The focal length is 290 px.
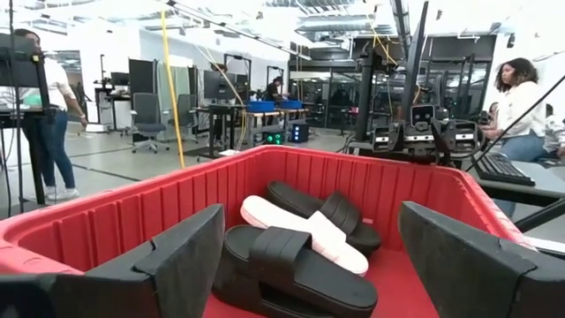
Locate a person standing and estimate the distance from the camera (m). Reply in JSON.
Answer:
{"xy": [48, 124], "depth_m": 2.136}

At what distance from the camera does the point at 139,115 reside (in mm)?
5162

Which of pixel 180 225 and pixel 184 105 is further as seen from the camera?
pixel 184 105

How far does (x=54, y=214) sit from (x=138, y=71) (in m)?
5.851

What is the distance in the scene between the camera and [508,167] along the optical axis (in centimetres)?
113.0

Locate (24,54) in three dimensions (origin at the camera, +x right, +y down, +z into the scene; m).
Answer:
(-1.781, -0.735, 1.936)

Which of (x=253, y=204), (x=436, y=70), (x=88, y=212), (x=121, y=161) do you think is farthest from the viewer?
(x=436, y=70)

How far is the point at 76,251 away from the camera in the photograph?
29.1 centimetres

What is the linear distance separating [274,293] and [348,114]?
5.915 meters

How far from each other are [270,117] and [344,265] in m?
5.405

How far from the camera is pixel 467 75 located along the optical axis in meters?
5.215

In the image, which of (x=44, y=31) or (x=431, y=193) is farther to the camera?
(x=44, y=31)

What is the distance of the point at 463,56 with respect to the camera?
5285mm

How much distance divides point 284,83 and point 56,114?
434.0cm

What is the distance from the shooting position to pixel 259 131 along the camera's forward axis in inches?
204.74

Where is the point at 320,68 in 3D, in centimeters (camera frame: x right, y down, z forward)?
(73.9, -196.3, 600.1)

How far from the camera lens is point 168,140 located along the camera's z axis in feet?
19.021

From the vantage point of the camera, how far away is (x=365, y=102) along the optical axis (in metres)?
1.253
